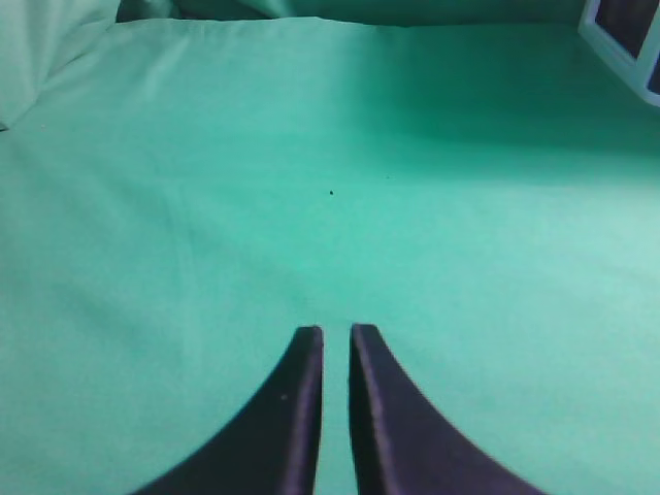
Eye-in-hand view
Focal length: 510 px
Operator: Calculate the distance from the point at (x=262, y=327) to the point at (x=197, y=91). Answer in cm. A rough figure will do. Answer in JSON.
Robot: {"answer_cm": 33}
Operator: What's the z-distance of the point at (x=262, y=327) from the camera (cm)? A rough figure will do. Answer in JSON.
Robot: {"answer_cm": 28}
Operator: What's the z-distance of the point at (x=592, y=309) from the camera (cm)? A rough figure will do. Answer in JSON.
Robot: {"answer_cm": 30}
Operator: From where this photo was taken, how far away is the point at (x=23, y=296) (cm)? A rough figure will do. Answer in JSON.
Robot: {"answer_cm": 30}
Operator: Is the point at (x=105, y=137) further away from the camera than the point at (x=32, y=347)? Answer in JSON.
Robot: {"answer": true}
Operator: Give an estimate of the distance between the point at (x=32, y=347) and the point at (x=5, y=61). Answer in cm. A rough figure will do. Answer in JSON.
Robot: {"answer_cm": 32}
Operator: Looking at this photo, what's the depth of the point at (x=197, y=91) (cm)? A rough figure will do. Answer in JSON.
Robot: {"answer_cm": 52}
